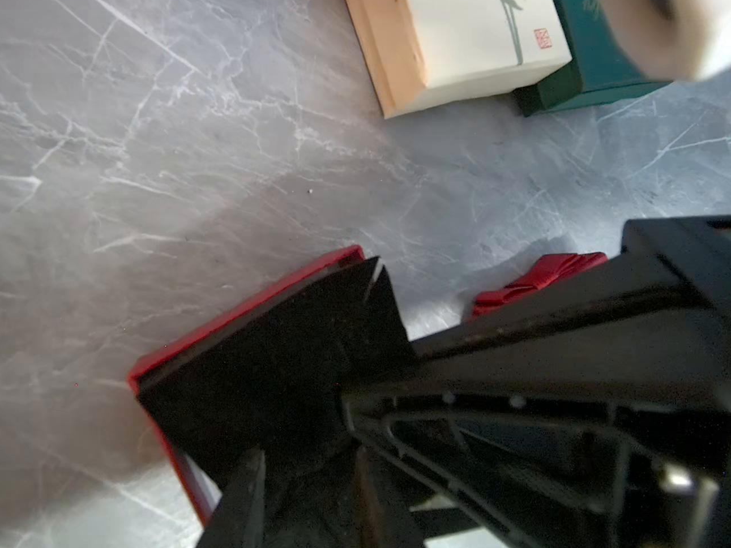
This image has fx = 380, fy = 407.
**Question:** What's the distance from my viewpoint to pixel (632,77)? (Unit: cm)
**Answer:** Depth: 21.2 cm.

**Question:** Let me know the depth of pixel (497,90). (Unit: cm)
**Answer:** 19.3 cm.

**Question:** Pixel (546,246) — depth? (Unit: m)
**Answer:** The depth is 0.228 m.

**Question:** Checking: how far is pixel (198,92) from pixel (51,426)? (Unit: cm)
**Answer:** I'd say 12.2 cm.

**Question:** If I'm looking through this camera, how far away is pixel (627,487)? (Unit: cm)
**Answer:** I'd say 8.1 cm.

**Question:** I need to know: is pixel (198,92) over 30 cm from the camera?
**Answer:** No.

